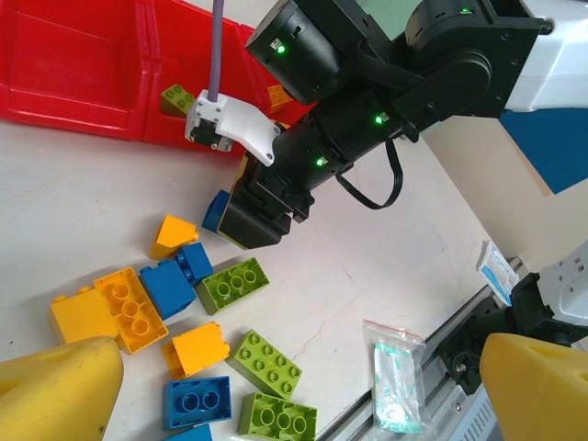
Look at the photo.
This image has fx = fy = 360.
Give me the direct distance from the spot at [400, 277] to the green brick at pixel [175, 96]. [cm]
=> 37.5
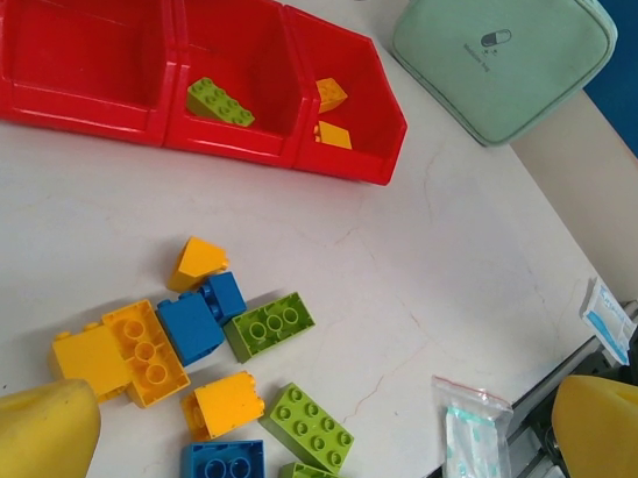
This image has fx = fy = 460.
Give me the direct distance from the spot at [589, 120] to the lime green lego at pixel [220, 104]. [cm]
=> 62.0
